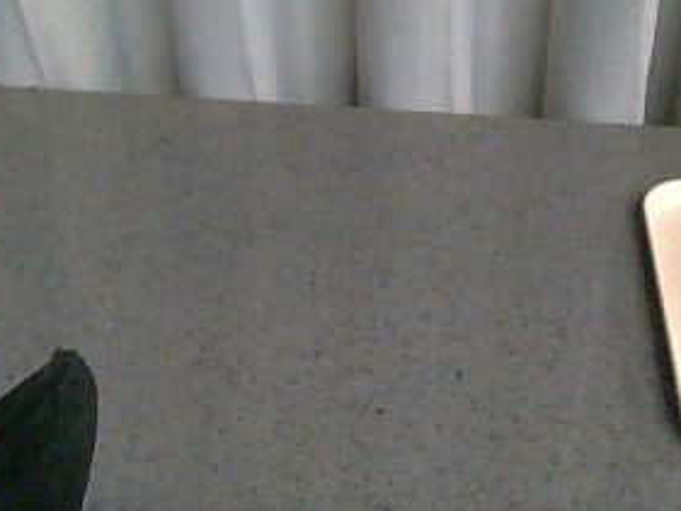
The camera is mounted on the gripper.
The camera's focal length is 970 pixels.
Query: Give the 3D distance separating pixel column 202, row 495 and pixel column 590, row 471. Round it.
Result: 6 inches
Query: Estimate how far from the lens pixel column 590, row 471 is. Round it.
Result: 16 inches
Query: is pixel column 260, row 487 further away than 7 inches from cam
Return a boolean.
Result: True
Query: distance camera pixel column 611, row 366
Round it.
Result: 18 inches
